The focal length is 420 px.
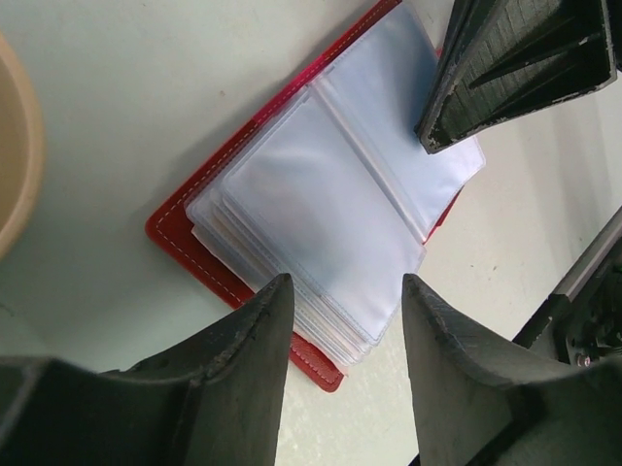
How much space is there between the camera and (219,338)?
0.301 ft

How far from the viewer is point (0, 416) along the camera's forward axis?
34 mm

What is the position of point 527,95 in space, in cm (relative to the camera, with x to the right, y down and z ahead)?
(9.4, -6.0, 17.2)

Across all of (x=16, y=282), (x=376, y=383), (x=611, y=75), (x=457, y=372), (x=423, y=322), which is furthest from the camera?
(x=376, y=383)

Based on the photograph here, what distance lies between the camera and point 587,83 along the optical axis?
6.17 inches

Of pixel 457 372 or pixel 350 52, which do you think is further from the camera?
pixel 350 52

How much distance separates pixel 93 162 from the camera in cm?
13.5

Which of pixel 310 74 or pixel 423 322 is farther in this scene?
pixel 310 74

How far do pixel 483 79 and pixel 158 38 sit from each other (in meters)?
0.12

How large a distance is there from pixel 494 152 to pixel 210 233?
0.643 feet

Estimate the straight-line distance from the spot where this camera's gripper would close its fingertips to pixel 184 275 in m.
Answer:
0.06

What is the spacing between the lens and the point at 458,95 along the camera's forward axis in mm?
171

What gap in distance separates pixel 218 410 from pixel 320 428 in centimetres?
13.4

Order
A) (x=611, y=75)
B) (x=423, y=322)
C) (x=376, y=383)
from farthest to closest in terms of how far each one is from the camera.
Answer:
(x=376, y=383) > (x=611, y=75) > (x=423, y=322)

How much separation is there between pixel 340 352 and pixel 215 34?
13.2cm

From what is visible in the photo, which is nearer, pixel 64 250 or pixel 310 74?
pixel 64 250

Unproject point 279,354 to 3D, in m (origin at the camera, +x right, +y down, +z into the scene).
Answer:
(-0.008, 0.033, 0.113)

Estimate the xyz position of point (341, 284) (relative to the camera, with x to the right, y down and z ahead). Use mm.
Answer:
(13, 21, 167)

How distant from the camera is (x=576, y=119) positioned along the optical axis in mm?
325

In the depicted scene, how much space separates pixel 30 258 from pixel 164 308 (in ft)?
0.13

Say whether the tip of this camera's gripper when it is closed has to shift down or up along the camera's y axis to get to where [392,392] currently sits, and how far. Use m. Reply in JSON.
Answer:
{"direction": "down", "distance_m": 0.063}

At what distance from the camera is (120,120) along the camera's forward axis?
0.456ft

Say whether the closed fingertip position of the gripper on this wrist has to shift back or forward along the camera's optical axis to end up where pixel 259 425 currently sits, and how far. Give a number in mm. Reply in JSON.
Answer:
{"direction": "back", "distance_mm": 59}

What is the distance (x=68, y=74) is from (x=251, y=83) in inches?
2.36

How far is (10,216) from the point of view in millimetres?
88

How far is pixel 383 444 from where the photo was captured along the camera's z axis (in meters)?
0.20

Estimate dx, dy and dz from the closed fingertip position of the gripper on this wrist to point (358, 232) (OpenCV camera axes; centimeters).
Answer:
(0.7, -1.9, 2.3)
